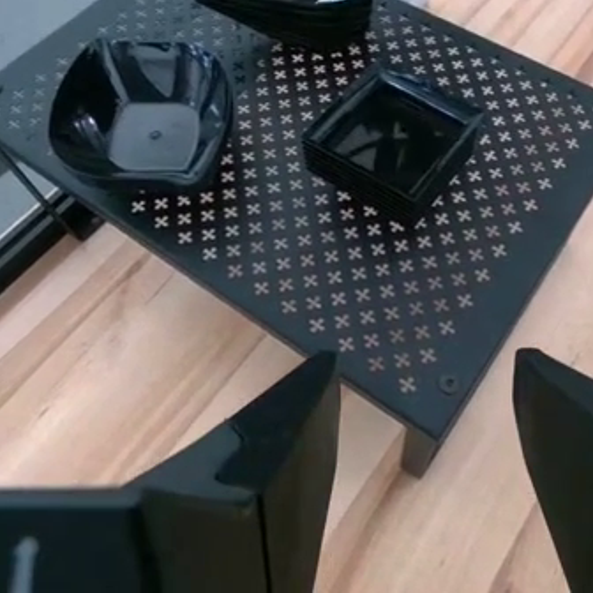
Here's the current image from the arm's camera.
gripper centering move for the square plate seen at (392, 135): 0.004 meters left and 0.028 meters up
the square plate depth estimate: 0.272 meters
